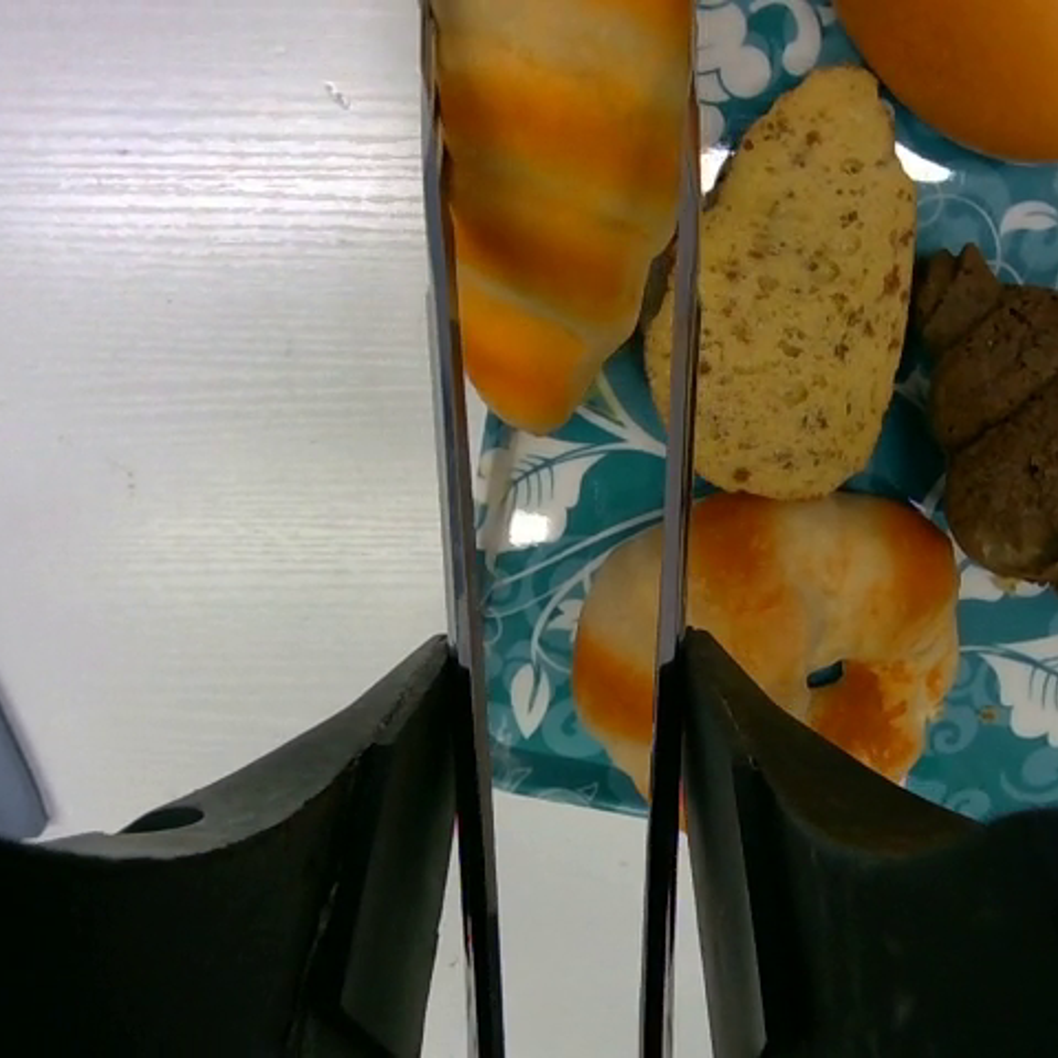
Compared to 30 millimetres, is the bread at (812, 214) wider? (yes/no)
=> yes
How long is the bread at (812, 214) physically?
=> 101 millimetres
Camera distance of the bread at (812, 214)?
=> 209 millimetres
